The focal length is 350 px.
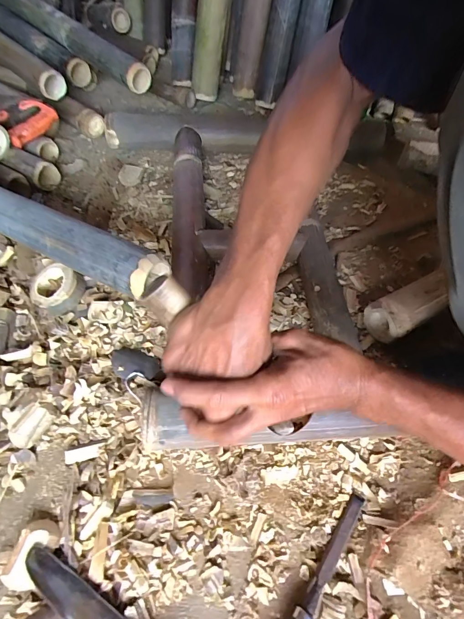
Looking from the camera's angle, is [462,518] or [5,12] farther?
[5,12]

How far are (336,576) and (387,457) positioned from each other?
0.489ft

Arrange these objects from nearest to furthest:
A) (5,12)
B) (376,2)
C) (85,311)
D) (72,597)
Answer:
(376,2) → (72,597) → (85,311) → (5,12)

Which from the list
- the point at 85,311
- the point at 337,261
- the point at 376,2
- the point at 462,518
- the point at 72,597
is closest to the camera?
the point at 376,2

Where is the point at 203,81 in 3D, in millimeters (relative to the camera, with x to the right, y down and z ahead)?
(-75, -596, 911)

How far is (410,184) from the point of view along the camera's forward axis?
29.22 inches

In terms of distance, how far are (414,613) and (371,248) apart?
0.533 metres

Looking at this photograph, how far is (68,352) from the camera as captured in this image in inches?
19.79

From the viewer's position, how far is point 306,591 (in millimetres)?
377

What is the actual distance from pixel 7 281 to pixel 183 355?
43.0 cm

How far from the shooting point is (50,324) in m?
0.537

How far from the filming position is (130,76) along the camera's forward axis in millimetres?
721

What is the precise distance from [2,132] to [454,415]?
834 millimetres

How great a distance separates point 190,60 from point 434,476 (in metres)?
1.078

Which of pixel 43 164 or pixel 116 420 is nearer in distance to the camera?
pixel 116 420

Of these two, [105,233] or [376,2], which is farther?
[105,233]

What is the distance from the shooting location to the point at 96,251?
1.450ft

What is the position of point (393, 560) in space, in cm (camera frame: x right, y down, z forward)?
(17.5, 27.3, 37.9)

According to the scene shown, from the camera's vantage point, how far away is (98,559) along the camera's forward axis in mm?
378

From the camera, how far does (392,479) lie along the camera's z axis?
1.443 feet

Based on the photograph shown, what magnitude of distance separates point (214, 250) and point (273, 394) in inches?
13.50

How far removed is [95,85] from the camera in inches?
36.38

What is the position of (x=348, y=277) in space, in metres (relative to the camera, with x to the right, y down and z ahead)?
(0.207, -0.056, 0.620)
